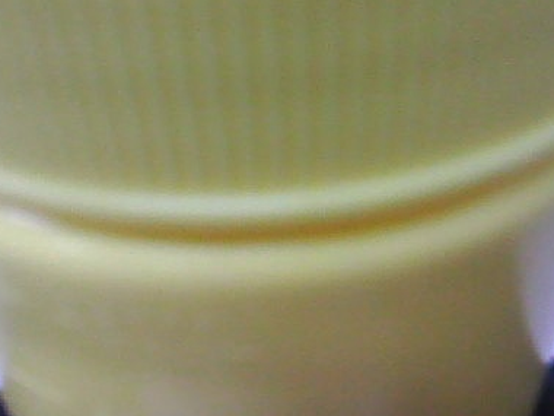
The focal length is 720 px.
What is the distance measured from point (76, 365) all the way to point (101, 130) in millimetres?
15

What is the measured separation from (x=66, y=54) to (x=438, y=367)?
31mm

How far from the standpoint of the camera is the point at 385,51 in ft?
0.145

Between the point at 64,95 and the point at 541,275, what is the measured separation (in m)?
0.043

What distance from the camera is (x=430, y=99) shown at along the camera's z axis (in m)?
0.048

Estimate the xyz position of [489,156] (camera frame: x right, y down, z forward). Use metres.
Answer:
(0.016, -0.004, 0.052)

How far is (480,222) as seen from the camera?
0.052 metres

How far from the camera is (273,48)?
0.042m

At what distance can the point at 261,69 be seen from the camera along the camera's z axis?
0.138 feet

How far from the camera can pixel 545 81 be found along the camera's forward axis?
52 millimetres

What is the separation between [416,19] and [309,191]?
0.013 meters

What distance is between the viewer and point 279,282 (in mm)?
43

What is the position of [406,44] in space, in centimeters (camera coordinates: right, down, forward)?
(0.8, -1.0, 4.4)

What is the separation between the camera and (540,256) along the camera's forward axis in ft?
0.203

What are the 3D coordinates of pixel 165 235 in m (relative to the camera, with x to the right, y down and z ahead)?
(-0.007, 0.002, 0.045)

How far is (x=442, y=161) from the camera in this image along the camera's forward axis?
5.0 cm
